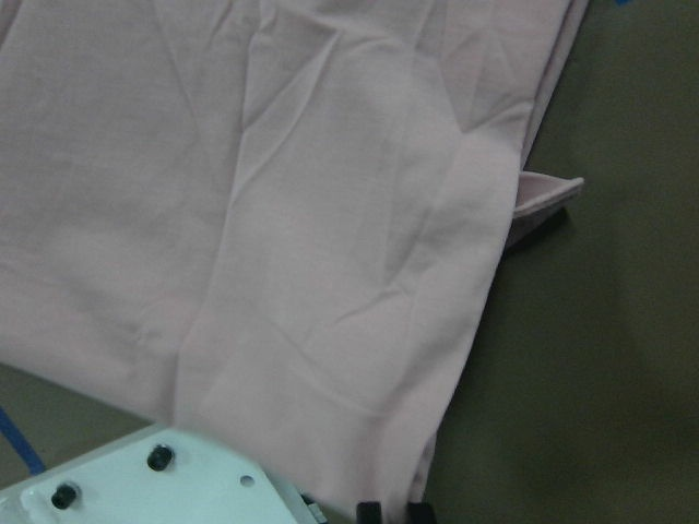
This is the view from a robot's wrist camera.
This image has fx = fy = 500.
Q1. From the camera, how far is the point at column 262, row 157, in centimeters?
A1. That's 20.2 cm.

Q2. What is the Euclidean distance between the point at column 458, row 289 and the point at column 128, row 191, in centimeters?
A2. Looks like 14.1 cm.

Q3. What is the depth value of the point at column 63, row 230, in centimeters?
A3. 22.0 cm or so.

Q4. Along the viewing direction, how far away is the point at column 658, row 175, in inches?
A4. Maybe 7.4 in.

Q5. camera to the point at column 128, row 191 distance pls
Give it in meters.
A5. Roughly 0.212 m.

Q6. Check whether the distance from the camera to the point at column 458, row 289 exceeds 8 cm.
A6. yes

